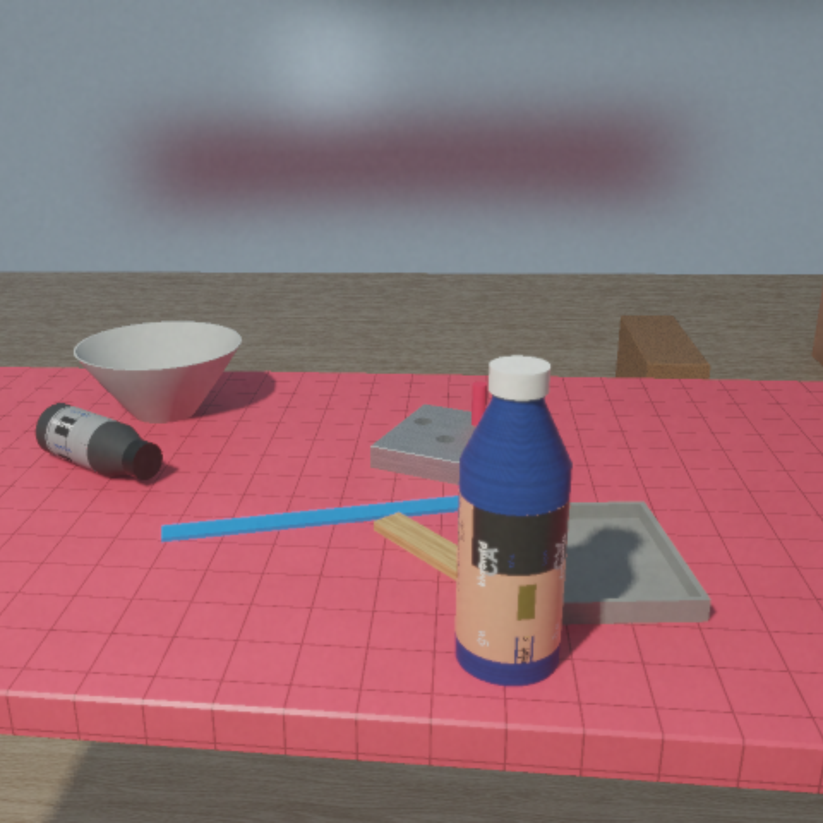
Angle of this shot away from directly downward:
69°
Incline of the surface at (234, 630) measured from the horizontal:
0°
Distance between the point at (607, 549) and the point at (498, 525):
19.0 cm
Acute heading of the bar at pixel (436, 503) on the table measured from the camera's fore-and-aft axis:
76°
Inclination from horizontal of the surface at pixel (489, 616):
90°
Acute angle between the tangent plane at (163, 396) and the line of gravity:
36°
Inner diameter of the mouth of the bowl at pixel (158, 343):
14.9 cm
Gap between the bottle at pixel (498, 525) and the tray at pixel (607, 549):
0.9 cm
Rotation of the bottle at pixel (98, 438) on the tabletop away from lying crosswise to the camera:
35°
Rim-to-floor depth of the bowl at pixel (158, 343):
6.6 cm
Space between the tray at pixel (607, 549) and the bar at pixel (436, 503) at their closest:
2.6 cm
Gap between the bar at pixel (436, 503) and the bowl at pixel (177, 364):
17.6 cm
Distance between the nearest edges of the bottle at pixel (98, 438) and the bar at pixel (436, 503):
6.9 cm
